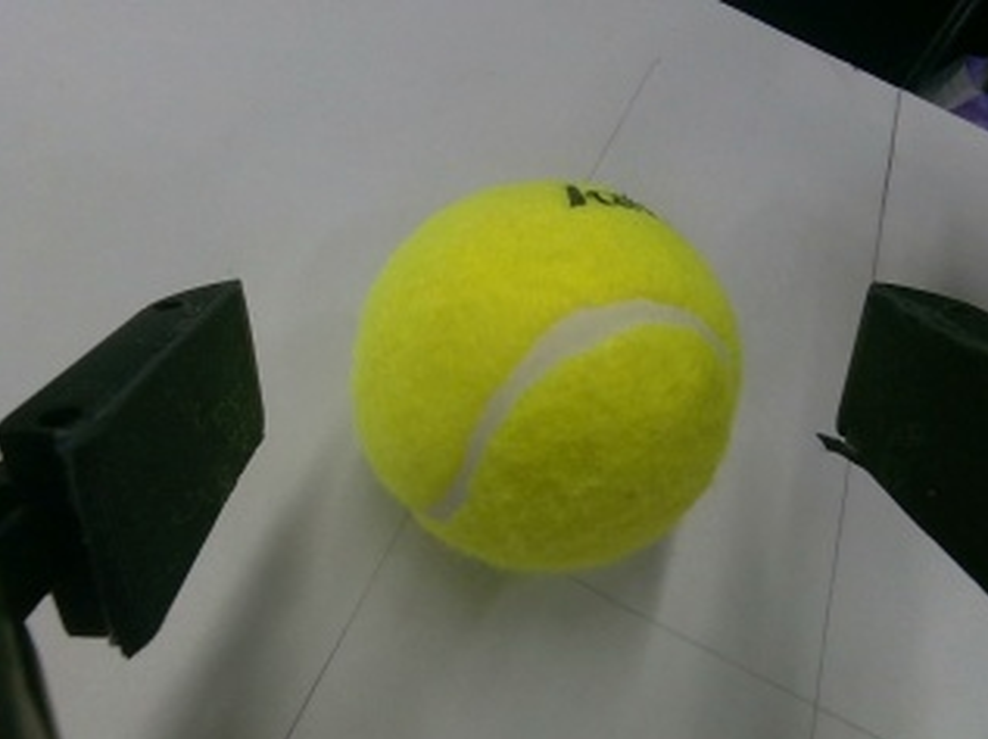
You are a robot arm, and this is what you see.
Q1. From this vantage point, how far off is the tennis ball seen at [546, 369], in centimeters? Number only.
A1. 9

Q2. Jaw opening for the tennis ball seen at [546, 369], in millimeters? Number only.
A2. 60

